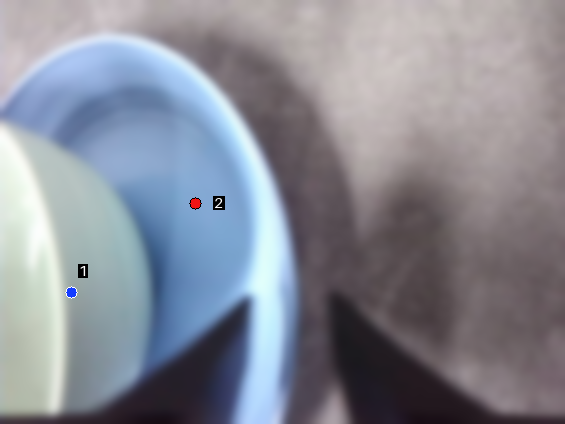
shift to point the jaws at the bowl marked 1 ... Left: 58 mm; up: 14 mm
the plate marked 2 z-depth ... 160 mm
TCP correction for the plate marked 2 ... Left: 39 mm; up: 17 mm
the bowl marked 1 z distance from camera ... 105 mm
